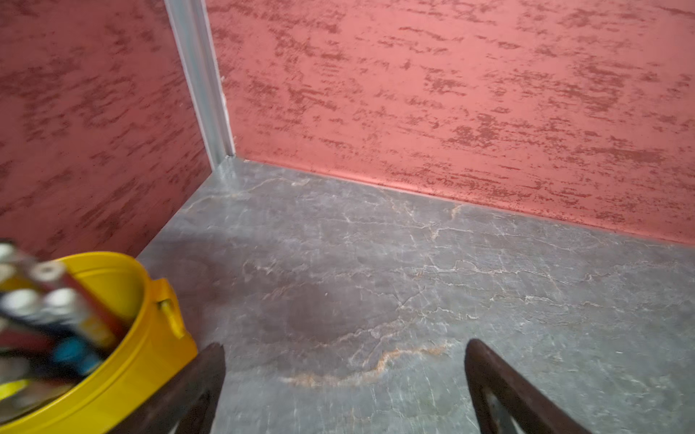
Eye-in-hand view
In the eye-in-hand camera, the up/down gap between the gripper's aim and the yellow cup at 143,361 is 5.3cm down.
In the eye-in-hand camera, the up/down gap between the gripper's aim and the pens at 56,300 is 2.5cm up.
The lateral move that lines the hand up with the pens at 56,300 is 10.0cm left.
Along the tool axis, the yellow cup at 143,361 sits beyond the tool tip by 3.3cm.
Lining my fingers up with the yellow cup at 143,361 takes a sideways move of 12.3cm left.
